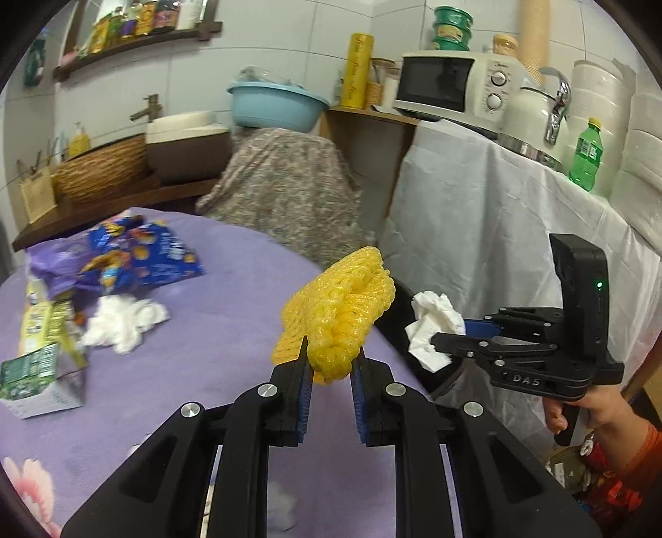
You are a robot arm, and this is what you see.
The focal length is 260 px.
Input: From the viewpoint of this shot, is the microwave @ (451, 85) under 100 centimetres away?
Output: yes
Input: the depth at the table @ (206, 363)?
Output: 18.7 centimetres
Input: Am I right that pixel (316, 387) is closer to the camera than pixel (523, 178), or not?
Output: yes
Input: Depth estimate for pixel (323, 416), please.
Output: 17.1 centimetres
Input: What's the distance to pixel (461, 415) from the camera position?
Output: 6.2 centimetres
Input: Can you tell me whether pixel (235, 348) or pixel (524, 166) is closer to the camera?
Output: pixel (235, 348)
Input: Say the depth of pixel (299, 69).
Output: 82.2 centimetres
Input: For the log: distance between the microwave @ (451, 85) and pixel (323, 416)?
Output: 81.6 centimetres
